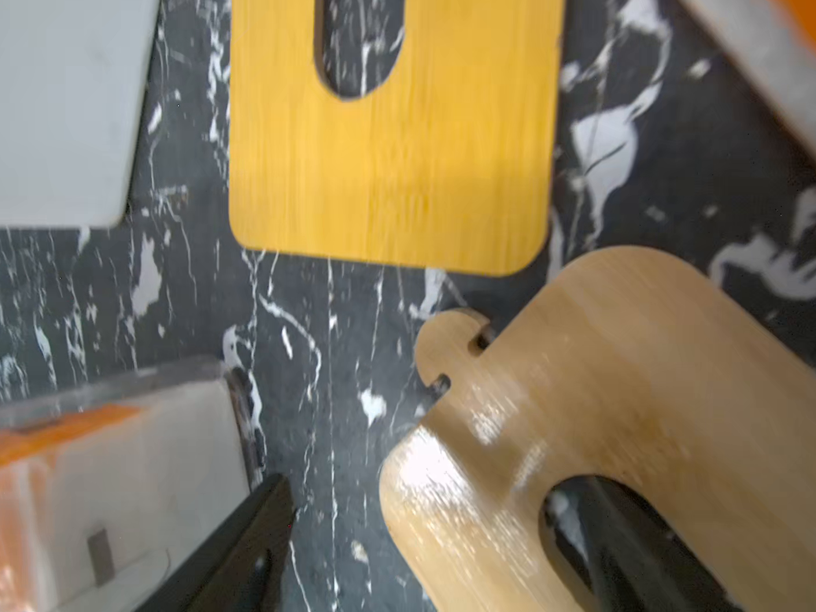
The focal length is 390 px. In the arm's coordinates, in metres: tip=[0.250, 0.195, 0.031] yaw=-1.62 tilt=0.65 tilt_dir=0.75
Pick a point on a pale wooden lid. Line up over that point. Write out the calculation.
Pale wooden lid: pixel (650, 399)
Going straight down, the gripper lands at: (464, 465)
Gap right in the image ~ 0.045 m
Gap up in the image ~ 0.023 m
Image right, in the arm's axes = (cos(yaw), sin(yaw)) = (cos(-1.62), sin(-1.62)) = (-0.049, -0.999)
Image up, in the arm's axes = (-sin(yaw), cos(yaw)) = (0.999, -0.049)
Move = gap right * image right + gap up * image up = 0.045 * (-0.049, -0.999) + 0.023 * (0.999, -0.049) = (0.021, -0.046) m
Goal = tip + move = (0.250, 0.195) + (0.021, -0.046) = (0.271, 0.149) m
Distance to move = sqrt(0.021**2 + (-0.046)**2) = 0.051 m
Lined up before the move (within 0.02 m)? 0.051 >= 0.02, so no
